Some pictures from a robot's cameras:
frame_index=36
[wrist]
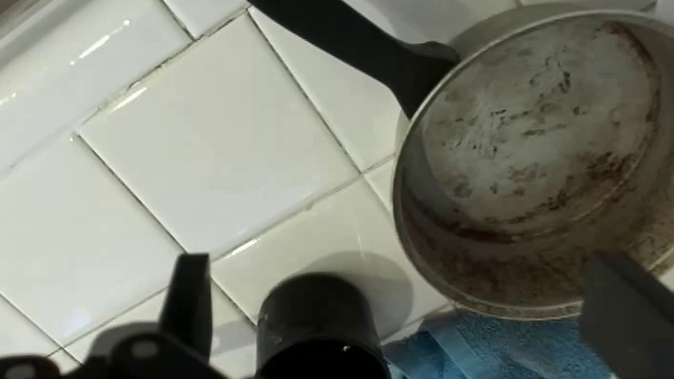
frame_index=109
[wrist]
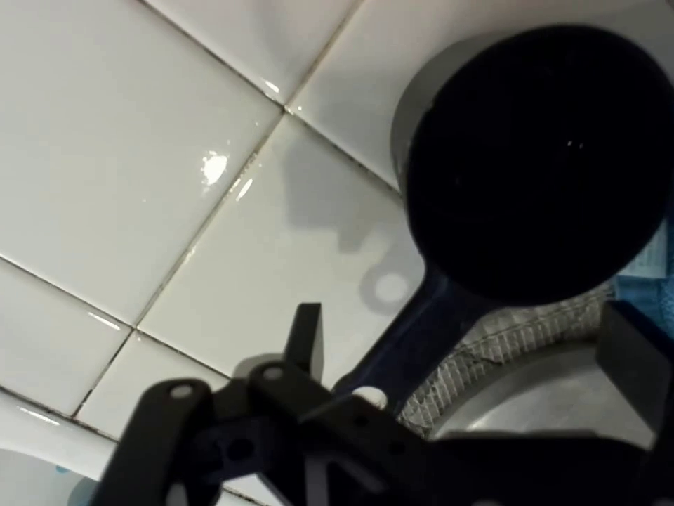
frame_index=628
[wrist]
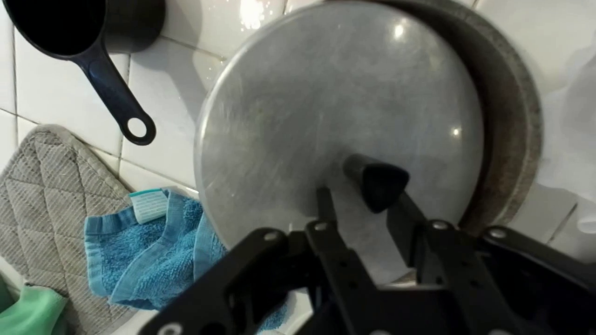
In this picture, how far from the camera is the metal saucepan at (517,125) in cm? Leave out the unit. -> 17.0
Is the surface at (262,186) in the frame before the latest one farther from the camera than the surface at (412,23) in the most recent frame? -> Yes
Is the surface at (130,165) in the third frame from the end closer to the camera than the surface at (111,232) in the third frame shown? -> No
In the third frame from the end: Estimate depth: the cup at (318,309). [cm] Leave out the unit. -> 38.4
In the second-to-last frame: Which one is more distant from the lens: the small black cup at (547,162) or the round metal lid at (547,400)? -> round metal lid
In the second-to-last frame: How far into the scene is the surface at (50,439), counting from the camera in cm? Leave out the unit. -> 23.6
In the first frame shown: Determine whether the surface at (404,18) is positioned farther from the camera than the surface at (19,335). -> No
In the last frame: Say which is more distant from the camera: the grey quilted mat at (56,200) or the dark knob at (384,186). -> grey quilted mat
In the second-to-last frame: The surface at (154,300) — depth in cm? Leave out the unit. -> 21.1
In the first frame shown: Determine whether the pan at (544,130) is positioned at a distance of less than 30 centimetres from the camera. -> No
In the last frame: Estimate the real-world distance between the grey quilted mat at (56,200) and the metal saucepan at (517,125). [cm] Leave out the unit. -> 37.4
